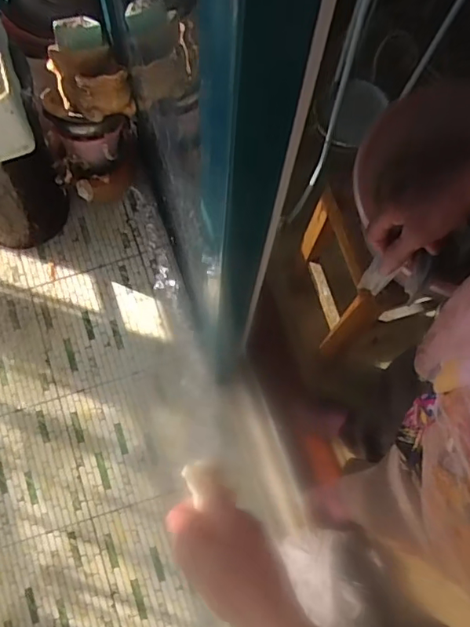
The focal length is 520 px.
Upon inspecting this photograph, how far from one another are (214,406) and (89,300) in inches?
16.49

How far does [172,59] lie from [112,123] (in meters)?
0.185

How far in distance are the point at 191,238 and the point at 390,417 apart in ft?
1.997

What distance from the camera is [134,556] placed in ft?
3.671

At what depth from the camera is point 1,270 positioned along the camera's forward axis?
1330 millimetres

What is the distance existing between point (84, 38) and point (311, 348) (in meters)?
0.852

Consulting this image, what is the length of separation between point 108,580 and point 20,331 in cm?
64.5

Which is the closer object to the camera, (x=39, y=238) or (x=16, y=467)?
(x=16, y=467)

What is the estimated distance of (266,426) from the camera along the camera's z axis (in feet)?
3.905

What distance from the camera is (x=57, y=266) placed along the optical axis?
4.370ft

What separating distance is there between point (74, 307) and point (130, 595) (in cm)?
71.4

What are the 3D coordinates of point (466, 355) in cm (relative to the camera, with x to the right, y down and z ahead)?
(12.1, 2.4, 28.4)

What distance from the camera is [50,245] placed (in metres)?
1.343

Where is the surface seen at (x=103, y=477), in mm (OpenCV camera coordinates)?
(-316, 392, 1168)

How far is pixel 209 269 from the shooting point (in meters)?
1.265

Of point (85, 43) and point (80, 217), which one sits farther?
point (80, 217)

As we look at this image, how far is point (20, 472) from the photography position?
115.9cm

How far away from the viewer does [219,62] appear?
1.193 metres

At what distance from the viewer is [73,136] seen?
1.210 m

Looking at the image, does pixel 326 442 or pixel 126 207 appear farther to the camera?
pixel 126 207

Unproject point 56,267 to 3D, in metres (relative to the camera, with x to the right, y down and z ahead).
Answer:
(-0.466, -0.116, 1.332)
